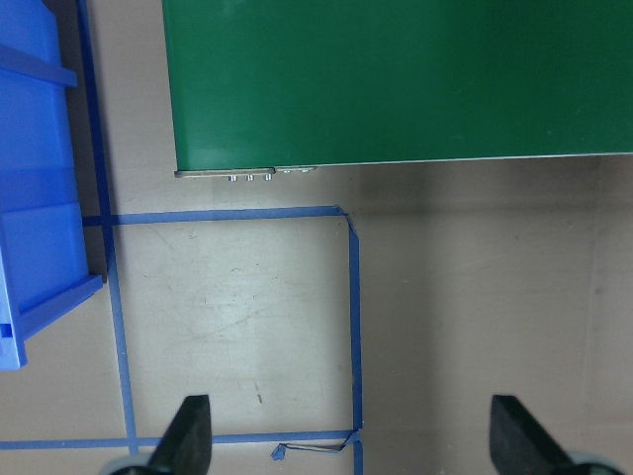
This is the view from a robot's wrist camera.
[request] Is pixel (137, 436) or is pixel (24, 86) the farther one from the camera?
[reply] pixel (137, 436)
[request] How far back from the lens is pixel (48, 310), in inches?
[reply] 14.3 inches
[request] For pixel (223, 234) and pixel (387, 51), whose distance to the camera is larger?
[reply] pixel (223, 234)
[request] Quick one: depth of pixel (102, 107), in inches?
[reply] 16.8 inches
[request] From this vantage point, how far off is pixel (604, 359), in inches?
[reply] 18.7 inches
